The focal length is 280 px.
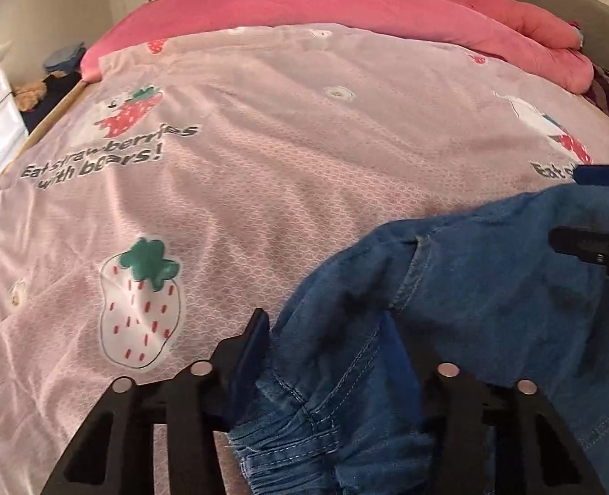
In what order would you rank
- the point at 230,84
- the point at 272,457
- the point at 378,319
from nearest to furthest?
1. the point at 272,457
2. the point at 378,319
3. the point at 230,84

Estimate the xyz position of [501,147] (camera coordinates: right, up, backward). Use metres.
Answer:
(0.195, 0.101, -0.215)

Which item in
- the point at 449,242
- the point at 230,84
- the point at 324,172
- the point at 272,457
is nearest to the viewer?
the point at 272,457

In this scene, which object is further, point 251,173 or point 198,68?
point 198,68

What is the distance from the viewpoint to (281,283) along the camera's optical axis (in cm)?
14.3

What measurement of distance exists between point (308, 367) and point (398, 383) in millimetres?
36

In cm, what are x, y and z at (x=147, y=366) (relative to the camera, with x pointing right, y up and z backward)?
(-7.9, -5.8, -11.4)

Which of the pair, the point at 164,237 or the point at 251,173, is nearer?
the point at 164,237

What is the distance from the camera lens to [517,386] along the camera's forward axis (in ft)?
0.186

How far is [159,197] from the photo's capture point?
0.171 m

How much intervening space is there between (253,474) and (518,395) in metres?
0.101

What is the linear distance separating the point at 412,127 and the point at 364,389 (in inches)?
8.84

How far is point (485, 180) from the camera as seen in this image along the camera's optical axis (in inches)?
7.37

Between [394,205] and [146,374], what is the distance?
17.3 cm

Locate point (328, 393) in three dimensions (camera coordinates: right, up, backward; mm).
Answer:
(8, -56, -97)

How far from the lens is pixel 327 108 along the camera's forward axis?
0.784ft

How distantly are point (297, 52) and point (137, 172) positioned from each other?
10.91 inches

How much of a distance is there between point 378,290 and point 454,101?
0.276 m

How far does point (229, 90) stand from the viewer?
0.860ft

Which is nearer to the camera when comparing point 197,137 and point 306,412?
point 306,412

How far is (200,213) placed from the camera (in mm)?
163

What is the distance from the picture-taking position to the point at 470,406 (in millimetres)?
54

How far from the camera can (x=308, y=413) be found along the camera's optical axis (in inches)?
3.70
